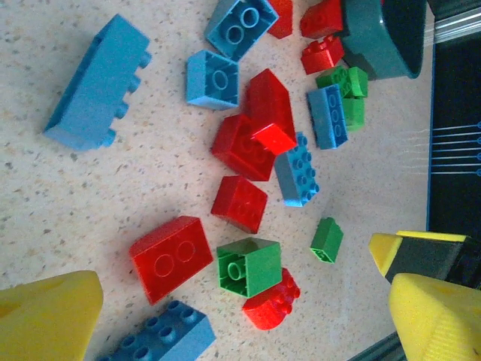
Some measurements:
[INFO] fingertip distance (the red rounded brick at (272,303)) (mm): 164
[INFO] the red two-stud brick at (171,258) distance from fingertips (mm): 89
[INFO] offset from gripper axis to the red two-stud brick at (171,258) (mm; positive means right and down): (-43, 46)
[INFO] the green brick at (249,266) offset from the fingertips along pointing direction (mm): 86
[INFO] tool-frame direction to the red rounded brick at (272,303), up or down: down
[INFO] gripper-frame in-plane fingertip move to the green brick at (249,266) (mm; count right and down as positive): (4, 73)
